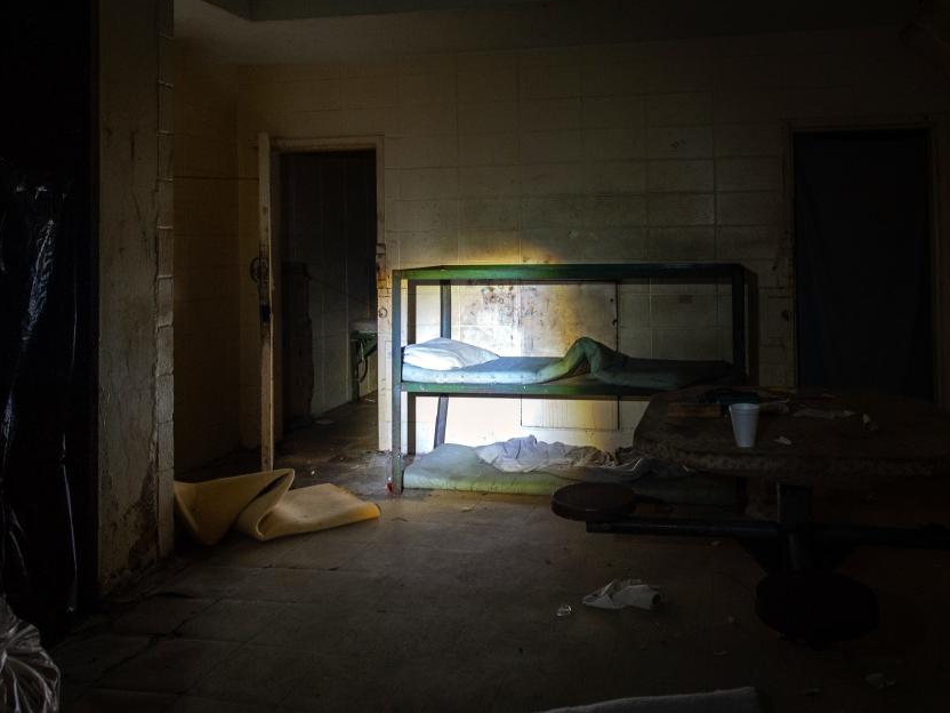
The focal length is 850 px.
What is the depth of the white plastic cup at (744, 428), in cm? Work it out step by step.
Edge pixels: (744, 403), (744, 448)
True size ≈ 13.8 cm
Size in pixels = 448 − 403 = 45 px
Depth = focal length × true size ÷ size in pixels = 850 × 13.8 ÷ 45 = 260.7 cm
